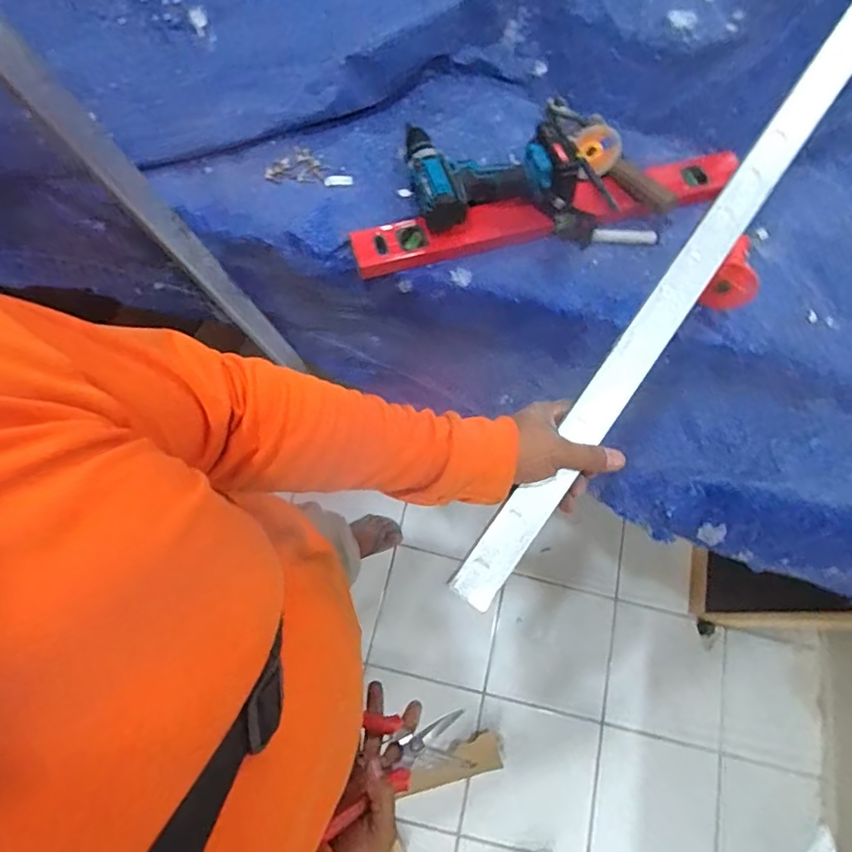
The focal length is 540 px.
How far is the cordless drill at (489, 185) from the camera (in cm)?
74.1
